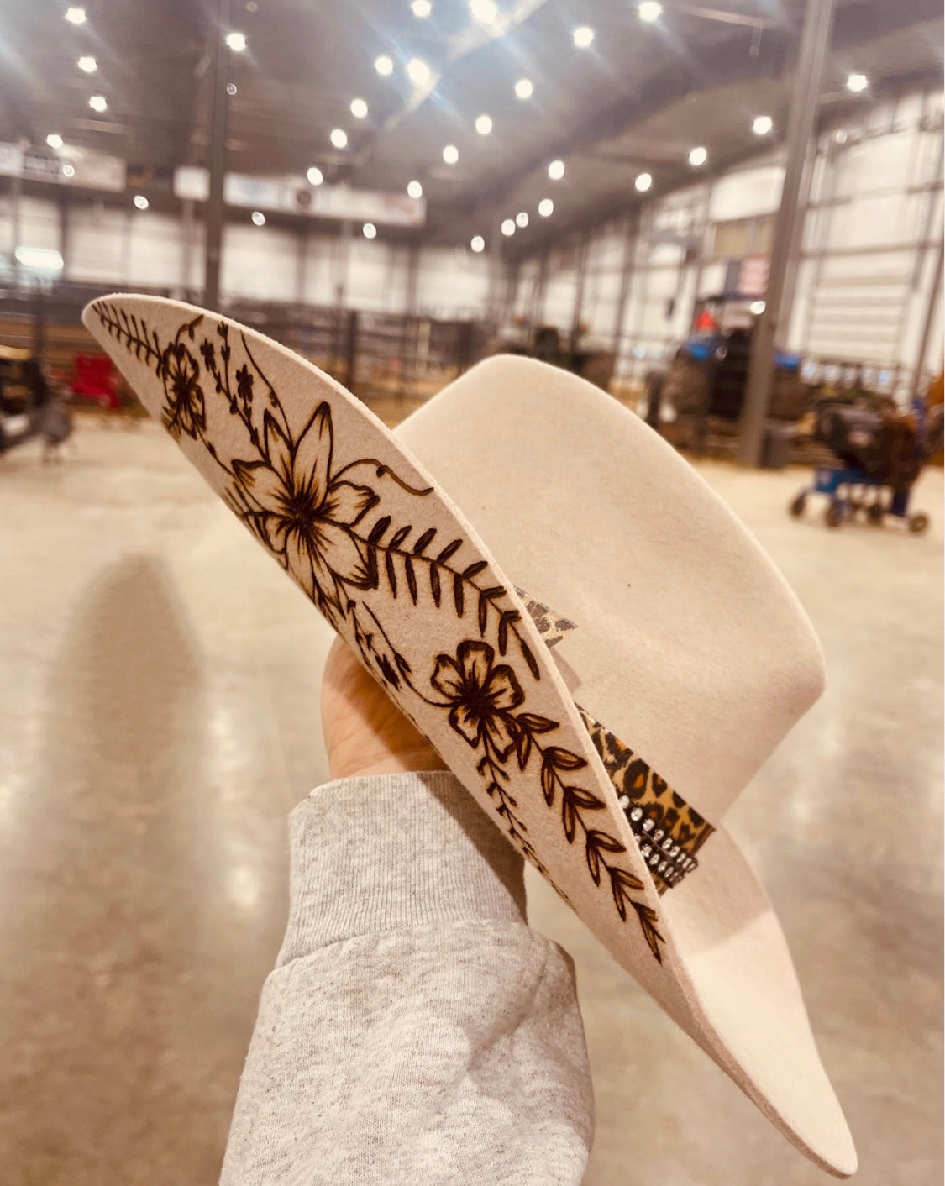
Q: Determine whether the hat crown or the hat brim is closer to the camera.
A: The hat brim
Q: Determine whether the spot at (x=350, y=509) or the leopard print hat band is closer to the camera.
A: The spot at (x=350, y=509)
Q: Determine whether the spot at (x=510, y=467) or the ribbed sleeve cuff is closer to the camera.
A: The ribbed sleeve cuff
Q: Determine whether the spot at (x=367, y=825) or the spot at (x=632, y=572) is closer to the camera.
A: The spot at (x=367, y=825)
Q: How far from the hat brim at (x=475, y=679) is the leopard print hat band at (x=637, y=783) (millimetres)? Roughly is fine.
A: 106 mm
